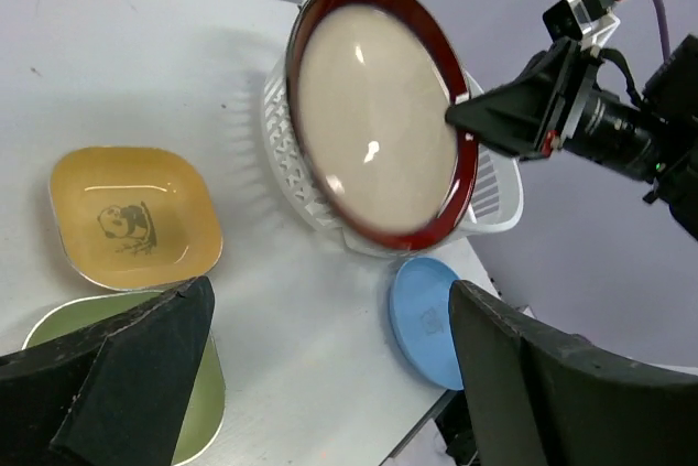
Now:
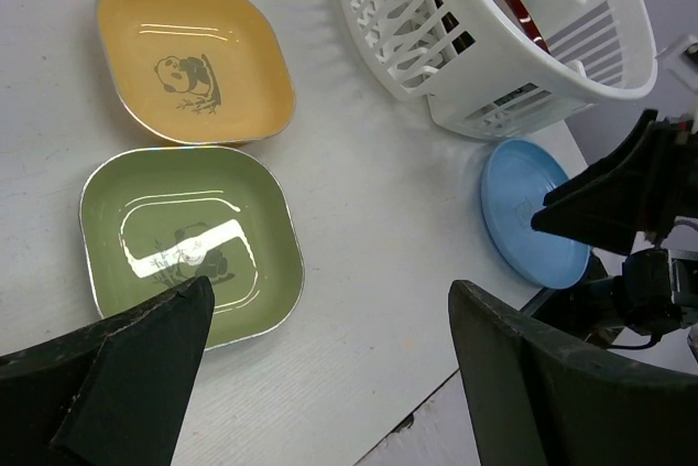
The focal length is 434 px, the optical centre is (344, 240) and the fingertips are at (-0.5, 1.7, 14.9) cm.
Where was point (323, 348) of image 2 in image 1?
out of view
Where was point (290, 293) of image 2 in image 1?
[212, 421]
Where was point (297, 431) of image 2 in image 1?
out of view
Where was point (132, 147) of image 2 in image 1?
[73, 296]
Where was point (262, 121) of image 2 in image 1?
[193, 261]
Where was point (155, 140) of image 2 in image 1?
[94, 288]
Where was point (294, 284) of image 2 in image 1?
[217, 412]
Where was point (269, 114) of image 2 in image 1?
[199, 253]
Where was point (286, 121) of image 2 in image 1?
[215, 259]
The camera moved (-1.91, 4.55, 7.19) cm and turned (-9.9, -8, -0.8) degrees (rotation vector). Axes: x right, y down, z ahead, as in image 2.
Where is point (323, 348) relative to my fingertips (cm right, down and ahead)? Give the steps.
Match in image 1: out of view, so can't triangulate
Estimated depth ~ 36.3 cm
Right of the camera = (x - centre x) * depth / focal length = (323 - 344) * 36.3 / 434 = -1.8 cm
Down from the camera = (y - centre y) * depth / focal length = (348 - 240) * 36.3 / 434 = 9.0 cm
Offset = (right, down, depth) - fingertips = (-1.8, 9.0, 36.3) - (-0.5, 1.7, 14.9) = (-1.3, 7.3, 21.4) cm
Between the fingers? no
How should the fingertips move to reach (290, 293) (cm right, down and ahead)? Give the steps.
Match in image 1: (212, 421)
Lens distortion: small
Without the rotation = (212, 421) rotated by (9.9, 8, 0.8) degrees = (279, 333)
Parallax in y = 333 - 293 = 40 px
Pixels from centre = 333 - 240 = 93 px
Depth = (focal length * move down - pixels from centre * move ahead) / parallax = (434 * 4.55 - 93 * 7.19) / 40 = (1974.7 - 668.67) / 40 = 1306.03 / 40 = 32.7 cm
Right of the camera = (x - centre x) * depth / focal length = (290 - 344) * 32.7 / 434 = -4.1 cm
Down from the camera = (y - centre y) * depth / focal length = (293 - 240) * 32.7 / 434 = 4.0 cm
Offset = (right, down, depth) - fingertips = (-4.1, 4.0, 32.7) - (-0.5, 1.7, 14.9) = (-3.6, 2.3, 17.8) cm
Between the fingers? no
